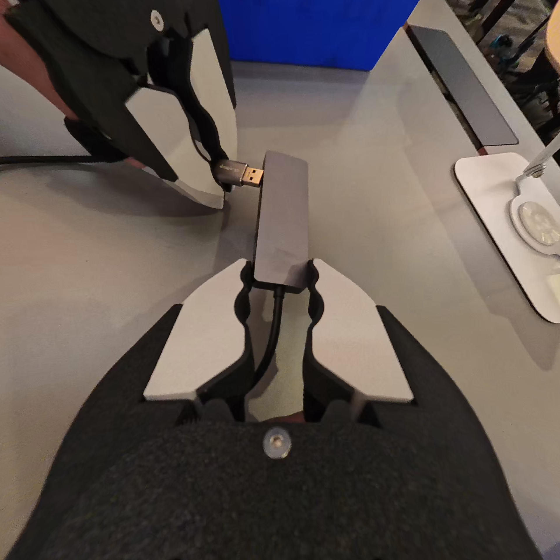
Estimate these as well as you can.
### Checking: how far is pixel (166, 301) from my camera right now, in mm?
Approximately 166 mm.

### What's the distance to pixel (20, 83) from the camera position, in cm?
Pixel (20, 83) sits about 18.7 cm away.

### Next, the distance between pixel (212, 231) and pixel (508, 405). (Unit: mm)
That's roughly 308 mm.

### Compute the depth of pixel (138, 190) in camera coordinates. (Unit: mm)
Depth: 186 mm.

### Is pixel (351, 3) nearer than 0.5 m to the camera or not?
Yes

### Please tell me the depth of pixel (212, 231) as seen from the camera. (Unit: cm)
19.2 cm, roughly.

